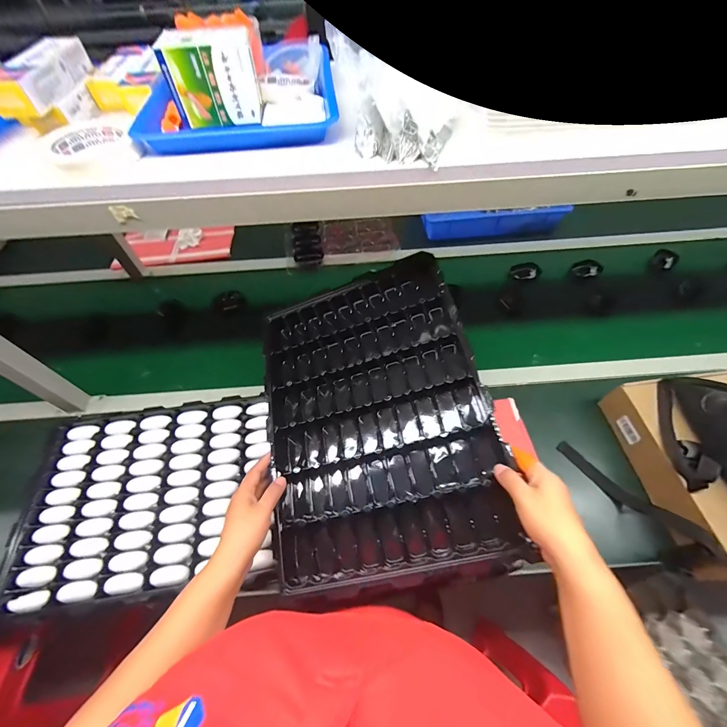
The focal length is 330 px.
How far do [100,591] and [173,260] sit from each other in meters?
0.85

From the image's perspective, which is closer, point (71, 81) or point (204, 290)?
point (71, 81)

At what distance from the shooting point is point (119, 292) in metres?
0.93

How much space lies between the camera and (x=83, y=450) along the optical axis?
643 millimetres

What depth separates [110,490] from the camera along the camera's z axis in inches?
23.71

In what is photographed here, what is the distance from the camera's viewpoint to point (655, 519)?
1.947 feet

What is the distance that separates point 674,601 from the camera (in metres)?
1.00

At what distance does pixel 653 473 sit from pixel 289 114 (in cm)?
82.8

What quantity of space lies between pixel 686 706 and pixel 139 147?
2.492 ft

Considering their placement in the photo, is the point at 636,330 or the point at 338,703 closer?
the point at 338,703

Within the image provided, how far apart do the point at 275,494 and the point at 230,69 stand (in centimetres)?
52.8

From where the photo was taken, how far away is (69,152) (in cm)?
40.7

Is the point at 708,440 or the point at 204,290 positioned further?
the point at 204,290

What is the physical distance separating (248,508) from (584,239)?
1.17 metres

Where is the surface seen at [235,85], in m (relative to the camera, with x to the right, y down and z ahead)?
(-0.156, -0.338, 0.397)

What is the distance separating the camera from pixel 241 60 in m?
0.38

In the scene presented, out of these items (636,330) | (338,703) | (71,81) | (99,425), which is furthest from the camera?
(636,330)

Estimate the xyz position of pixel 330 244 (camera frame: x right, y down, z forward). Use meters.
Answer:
(-0.103, -0.365, 1.006)

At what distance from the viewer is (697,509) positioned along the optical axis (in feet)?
1.74

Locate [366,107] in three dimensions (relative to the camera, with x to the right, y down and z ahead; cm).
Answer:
(0.3, -28.6, 36.7)

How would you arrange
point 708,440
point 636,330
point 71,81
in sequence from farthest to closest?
point 636,330 > point 708,440 > point 71,81

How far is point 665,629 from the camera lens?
97.8 centimetres
